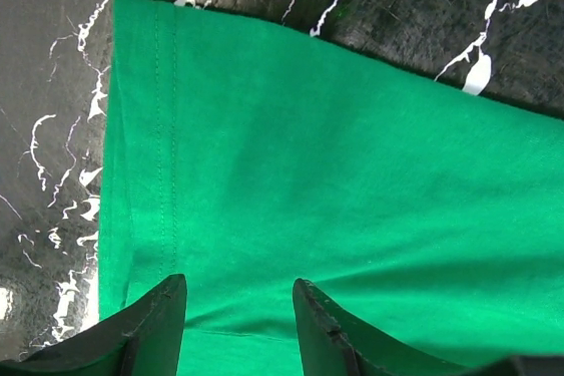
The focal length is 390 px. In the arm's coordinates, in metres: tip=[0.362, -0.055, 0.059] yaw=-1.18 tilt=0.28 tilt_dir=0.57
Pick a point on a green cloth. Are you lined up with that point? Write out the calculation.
Green cloth: pixel (275, 156)
Where the gripper would land: (245, 228)
Offset right in the image: about 0.013 m
Offset up in the image: about 0.036 m
Image right, in the arm's axes = (cos(yaw), sin(yaw)) = (cos(-1.18), sin(-1.18)) = (0.381, -0.925)
Image up, in the arm's axes = (-sin(yaw), cos(yaw)) = (0.925, 0.381)
Move = offset right * image right + offset up * image up = 0.013 * (0.381, -0.925) + 0.036 * (0.925, 0.381) = (0.038, 0.002) m
New position = tip + move = (0.362, -0.055) + (0.038, 0.002) = (0.400, -0.053) m
Length of the move = sqrt(0.038^2 + 0.002^2) = 0.038 m
Lined up (within 0.02 m)? 0.038 >= 0.02, so no
